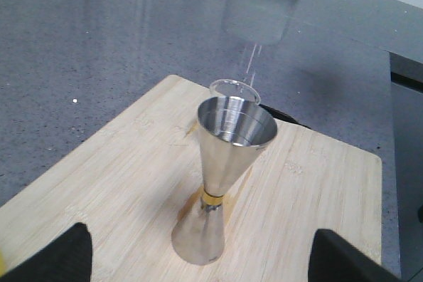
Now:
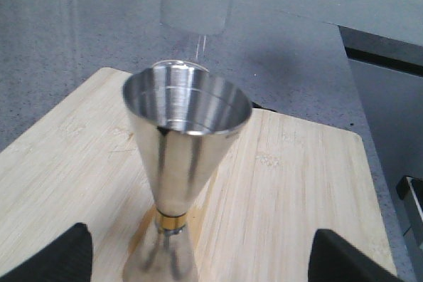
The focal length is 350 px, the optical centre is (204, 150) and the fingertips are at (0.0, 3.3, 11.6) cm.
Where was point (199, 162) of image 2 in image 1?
[236, 164]
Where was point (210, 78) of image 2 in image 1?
[254, 107]
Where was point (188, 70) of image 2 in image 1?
[240, 100]
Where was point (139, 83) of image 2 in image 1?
[207, 106]
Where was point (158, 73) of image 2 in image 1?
[220, 100]
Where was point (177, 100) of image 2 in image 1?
[229, 118]
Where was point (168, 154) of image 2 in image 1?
[218, 154]
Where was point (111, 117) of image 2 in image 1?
[174, 117]
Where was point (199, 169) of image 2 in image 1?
[236, 169]
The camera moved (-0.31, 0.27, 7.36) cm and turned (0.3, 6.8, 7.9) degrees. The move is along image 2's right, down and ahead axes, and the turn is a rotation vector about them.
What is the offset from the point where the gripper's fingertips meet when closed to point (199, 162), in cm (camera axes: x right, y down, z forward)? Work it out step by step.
In image 1: (236, 164)
Lens distortion: small
Without the rotation = (236, 164) rotated by (-0.3, -6.8, -7.9) degrees = (196, 164)
Shift in x = 196 − 199 = -3 px, too small to triangulate
Depth ≈ 12.2 cm
Right of the camera = (x − centre x) × depth ÷ focal length = (199 − 204) × 12.2 ÷ 350 = -0.2 cm
Down from the camera = (y − centre y) × depth ÷ focal length = (162 − 150) × 12.2 ÷ 350 = 0.4 cm
Offset = (right, down, depth) − fingertips = (-0.2, 0.4, 12.2) − (0.0, 3.3, 11.6) = (-0.2, -2.9, 0.6) cm
Would closing now pinch that exact spot? no
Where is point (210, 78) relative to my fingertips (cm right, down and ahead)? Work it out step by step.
In image 1: (254, 107)
Lens distortion: small
Without the rotation = (254, 107) rotated by (-0.3, -6.8, -7.9) degrees = (206, 106)
Shift in y = 106 − 78 = 28 px
Pixels from centre = 106 − 150 = -44 px
Depth = (focal length × move down − pixels from centre × move ahead) ÷ shift = (350 × 0.27 − (-44) × 7.36) ÷ 28 = (94.5 − (-323.84)) ÷ 28 = 418.34 ÷ 28 = 14.9 cm
Right of the camera = (x − centre x) × depth ÷ focal length = (210 − 204) × 14.9 ÷ 350 = 0.3 cm
Down from the camera = (y − centre y) × depth ÷ focal length = (78 − 150) × 14.9 ÷ 350 = -3.1 cm
Offset = (right, down, depth) − fingertips = (0.3, -3.1, 14.9) − (0.0, 3.3, 11.6) = (0.3, -6.4, 3.3) cm
Would closing now pinch that exact spot? no
